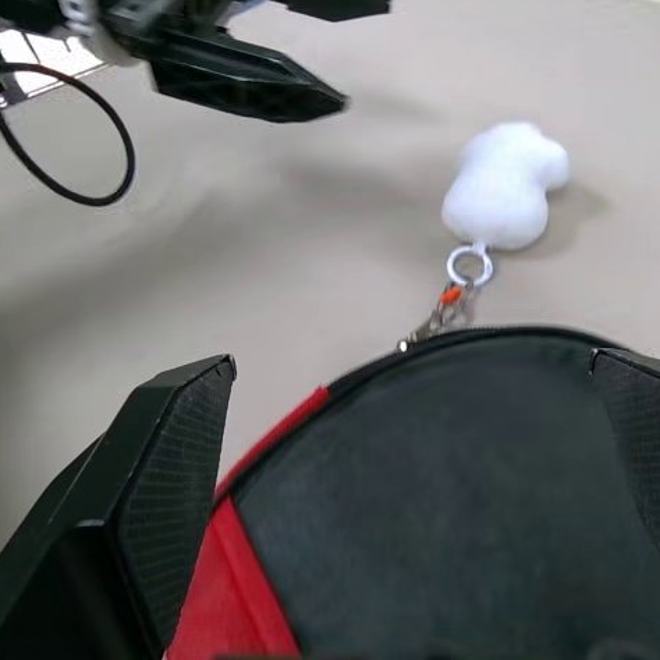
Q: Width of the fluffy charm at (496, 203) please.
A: 2.0 inches.
